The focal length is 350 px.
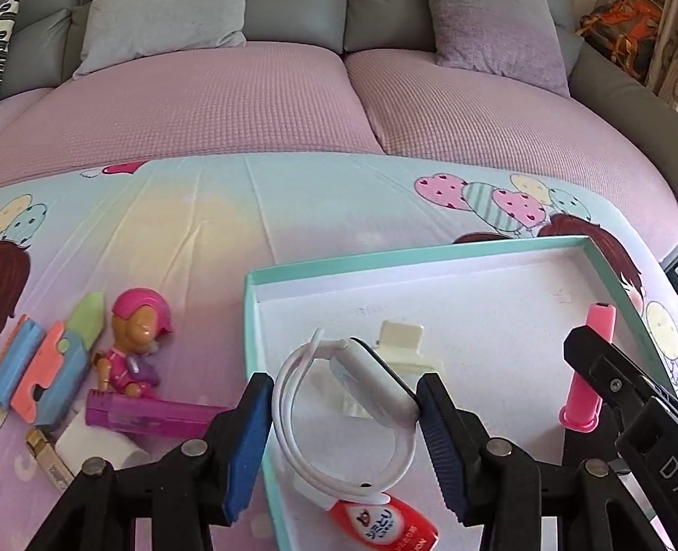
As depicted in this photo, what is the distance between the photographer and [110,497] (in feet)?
0.178

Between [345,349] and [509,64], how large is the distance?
0.837 meters

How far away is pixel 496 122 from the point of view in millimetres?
459

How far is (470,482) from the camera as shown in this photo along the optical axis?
65mm

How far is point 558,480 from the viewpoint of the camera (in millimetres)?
61

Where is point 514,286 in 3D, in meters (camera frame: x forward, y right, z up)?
(0.247, 0.137, -0.007)

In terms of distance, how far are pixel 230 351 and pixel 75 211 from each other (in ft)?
0.728

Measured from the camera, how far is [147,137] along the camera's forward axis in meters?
0.357

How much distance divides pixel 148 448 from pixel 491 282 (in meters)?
0.256

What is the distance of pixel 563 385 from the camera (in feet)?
0.647

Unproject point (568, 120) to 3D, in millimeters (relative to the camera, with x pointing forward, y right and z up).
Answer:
(557, 474, 331)

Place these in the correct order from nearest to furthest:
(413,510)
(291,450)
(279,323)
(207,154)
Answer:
(291,450), (413,510), (279,323), (207,154)

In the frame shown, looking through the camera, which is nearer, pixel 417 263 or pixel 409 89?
pixel 417 263

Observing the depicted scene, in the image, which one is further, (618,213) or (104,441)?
(618,213)

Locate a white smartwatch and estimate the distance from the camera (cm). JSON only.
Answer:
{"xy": [373, 379], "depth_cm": 11.4}

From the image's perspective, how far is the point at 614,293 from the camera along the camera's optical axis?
0.759ft

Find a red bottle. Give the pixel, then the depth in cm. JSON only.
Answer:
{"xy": [384, 527], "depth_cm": 12.6}

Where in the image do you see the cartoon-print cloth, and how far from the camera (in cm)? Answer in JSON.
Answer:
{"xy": [174, 221], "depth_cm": 25.8}

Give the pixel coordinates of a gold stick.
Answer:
(49,465)

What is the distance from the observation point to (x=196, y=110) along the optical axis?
0.399 metres

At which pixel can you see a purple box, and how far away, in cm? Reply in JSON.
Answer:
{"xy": [140, 413], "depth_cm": 14.7}

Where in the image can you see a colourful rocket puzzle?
(43, 362)

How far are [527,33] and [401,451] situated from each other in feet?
3.057
